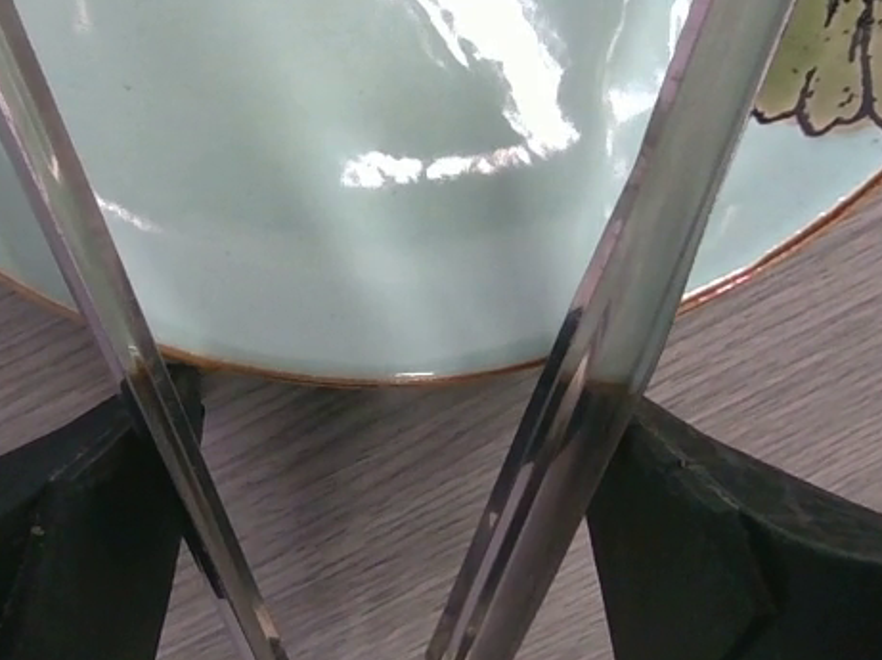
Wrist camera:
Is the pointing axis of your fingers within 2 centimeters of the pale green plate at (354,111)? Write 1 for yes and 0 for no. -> 0
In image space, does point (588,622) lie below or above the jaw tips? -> below
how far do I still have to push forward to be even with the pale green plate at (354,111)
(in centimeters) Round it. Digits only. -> 2
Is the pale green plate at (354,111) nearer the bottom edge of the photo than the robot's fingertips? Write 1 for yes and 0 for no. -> 0
